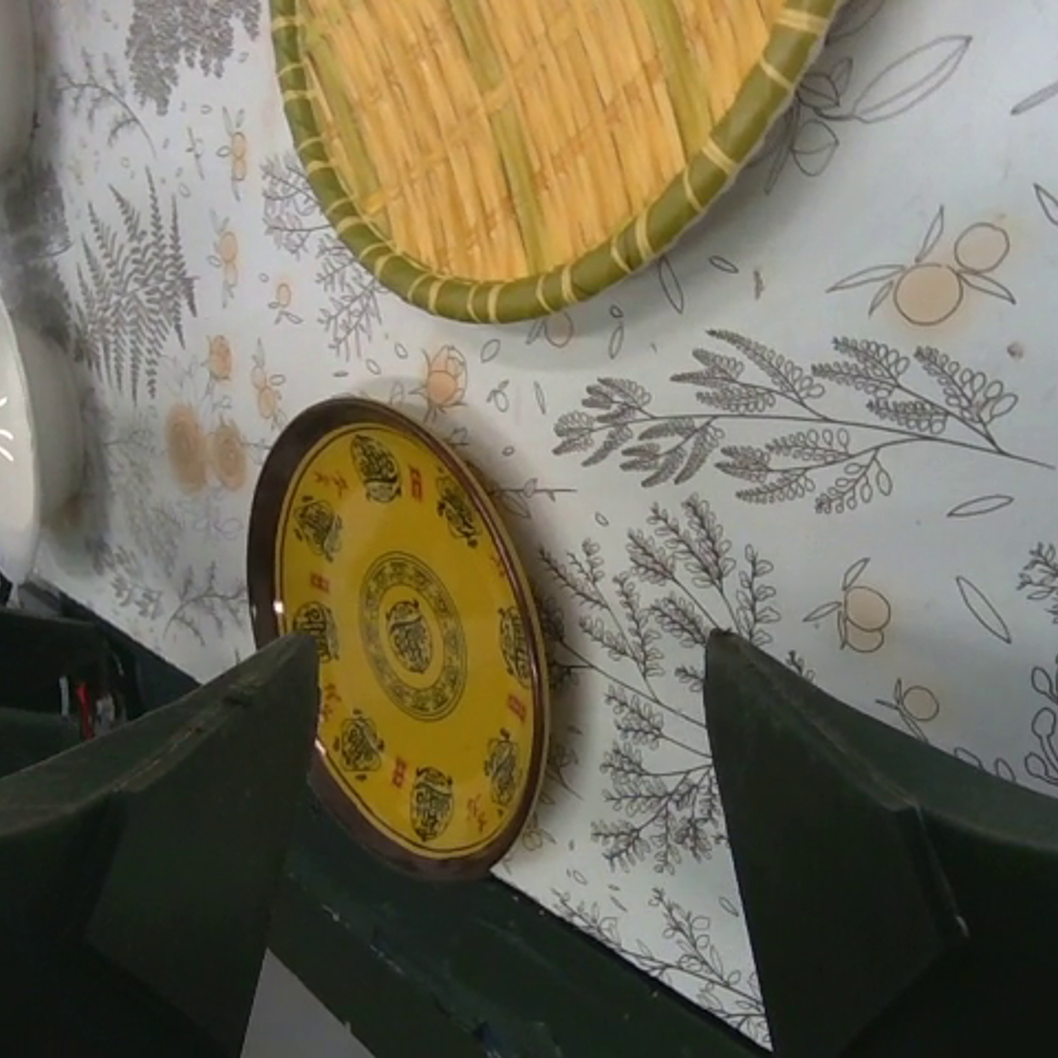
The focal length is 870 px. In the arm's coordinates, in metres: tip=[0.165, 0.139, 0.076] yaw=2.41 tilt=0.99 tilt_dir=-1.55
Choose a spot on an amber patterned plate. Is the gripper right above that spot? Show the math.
Amber patterned plate: at (382, 556)
Going straight down, the gripper lands at: (724, 580)
Gap right in the picture ≈ -0.124 m
Gap up in the picture ≈ -0.015 m (measured parallel to the ground, though from here the point appears above the landing spot)
Picture right, in the arm's axes = (cos(yaw), sin(yaw)) = (cos(2.41), sin(2.41)) = (-0.744, 0.668)
Picture up, in the arm's axes = (-sin(yaw), cos(yaw)) = (-0.668, -0.744)
Move = gap right · picture right + gap up · picture up = -0.124 · (-0.744, 0.668) + (-0.015) · (-0.668, -0.744) = (0.102, -0.072) m
Goal = tip + move = (0.165, 0.139) + (0.102, -0.072) = (0.267, 0.067) m
Distance to move = √(0.102² + (-0.072)²) = 0.125 m
Lined up (within 0.02 m)? 0.125 ≥ 0.02, so no
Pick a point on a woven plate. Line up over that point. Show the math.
Woven plate: at (505, 153)
Going straight down, the gripper lands at: (724, 580)
Gap right in the picture ≈ -0.054 m
Gap up in the picture ≈ 0.095 m
Picture right, in the arm's axes = (cos(yaw), sin(yaw)) = (cos(2.41), sin(2.41)) = (-0.744, 0.668)
Picture up, in the arm's axes = (-sin(yaw), cos(yaw)) = (-0.668, -0.744)
Move = gap right · picture right + gap up · picture up = -0.054 · (-0.744, 0.668) + 0.095 · (-0.668, -0.744) = (-0.023, -0.107) m
Goal = tip + move = (0.165, 0.139) + (-0.023, -0.107) = (0.142, 0.032) m
Distance to move = √((-0.023)² + (-0.107)²) = 0.109 m
Lined up already (within 0.02 m)? 0.109 ≥ 0.02, so no
